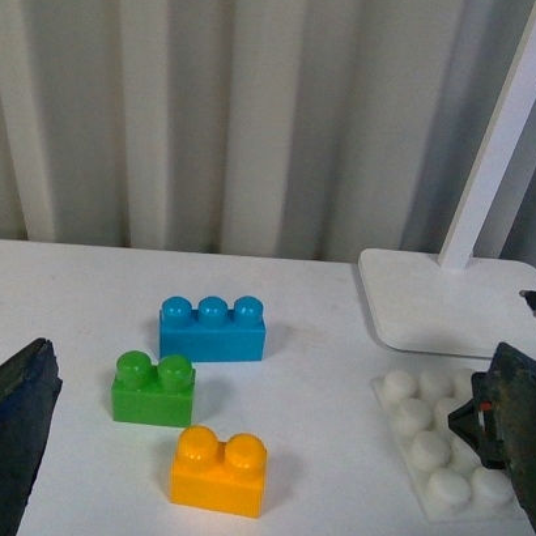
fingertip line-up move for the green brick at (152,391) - 0.061 m left, 0.224 m down
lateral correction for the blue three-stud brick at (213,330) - left
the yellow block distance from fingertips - 0.279 m
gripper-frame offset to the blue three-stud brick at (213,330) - 0.014 m left, 0.222 m down, 0.298 m forward
